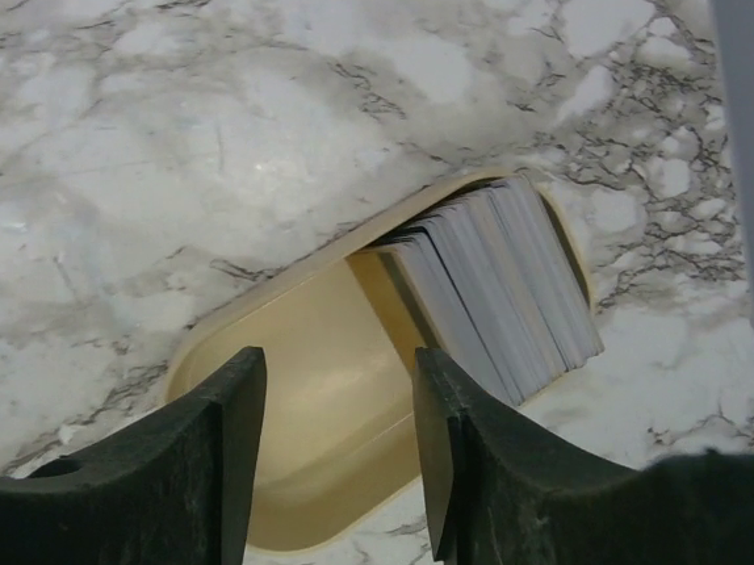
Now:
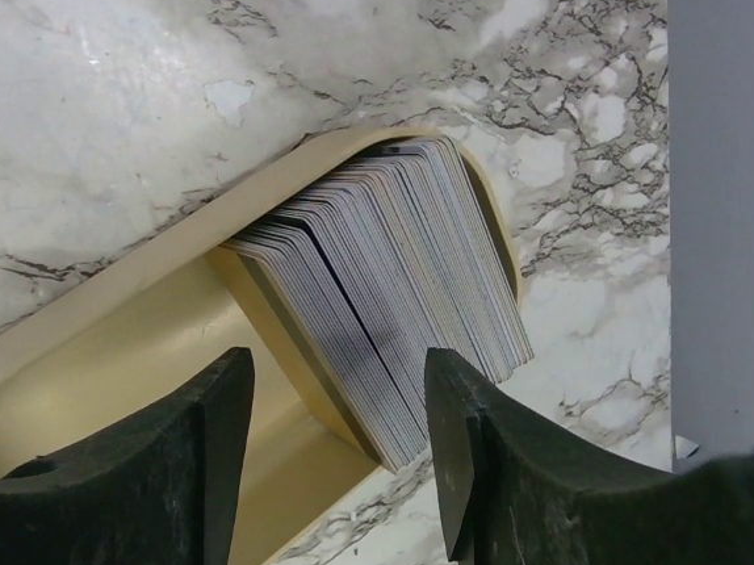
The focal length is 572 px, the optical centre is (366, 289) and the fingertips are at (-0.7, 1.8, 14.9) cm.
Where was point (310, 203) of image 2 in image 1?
[428, 218]
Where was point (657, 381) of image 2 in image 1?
[752, 422]
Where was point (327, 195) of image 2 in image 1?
[440, 211]
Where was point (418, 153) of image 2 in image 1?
[504, 185]
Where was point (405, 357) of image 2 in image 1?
[497, 335]
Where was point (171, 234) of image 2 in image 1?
[327, 249]
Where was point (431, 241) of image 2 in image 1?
[514, 246]
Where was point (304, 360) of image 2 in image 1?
[421, 338]
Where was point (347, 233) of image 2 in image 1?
[454, 235]
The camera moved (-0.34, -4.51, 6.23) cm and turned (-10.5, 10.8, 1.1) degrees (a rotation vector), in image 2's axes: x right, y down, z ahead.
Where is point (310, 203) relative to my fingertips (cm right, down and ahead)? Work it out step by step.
In image 1: (428, 218)
Lens distortion: small
Corrected for the turn = (428, 218) rotated by (10.5, -10.8, -1.1) degrees = (317, 108)
Shift in y = 108 - 203 = -95 px
Pixels from centre = 108 - 289 = -181 px
Depth = (focal length * move down - pixels from centre * move ahead) / shift = (572 * (-4.51) - (-181) * 6.23) / (-95) = (-2579.72 - (-1127.63)) / (-95) = -1452.09 / (-95) = 15.3 cm
Right of the camera = (x - centre x) * depth / focal length = (310 - 366) * 15.3 / 572 = -1.5 cm
Down from the camera = (y - centre y) * depth / focal length = (203 - 289) * 15.3 / 572 = -2.3 cm
From the fingertips = (right, down, depth) - fingertips = (-1.5, -2.3, 15.3) - (-0.7, 1.8, 14.9) = (-0.8, -4.1, 0.4) cm
Between the fingers? no
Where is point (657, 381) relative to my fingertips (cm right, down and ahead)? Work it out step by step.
In image 1: (752, 422)
Lens distortion: small
Corrected for the turn = (752, 422) rotated by (10.5, -10.8, -1.1) degrees = (606, 302)
Shift in y = 302 - 381 = -79 px
Pixels from centre = 302 - 289 = 13 px
Depth = (focal length * move down - pixels from centre * move ahead) / shift = (572 * (-4.51) - 13 * 6.23) / (-79) = (-2579.72 - 80.99) / (-79) = -2660.71 / (-79) = 33.7 cm
Right of the camera: about 17.3 cm
Down from the camera: about 5.5 cm
From the fingertips = (right, down, depth) - fingertips = (17.3, 5.5, 33.7) - (-0.7, 1.8, 14.9) = (18.0, 3.7, 18.8) cm
Between the fingers? no
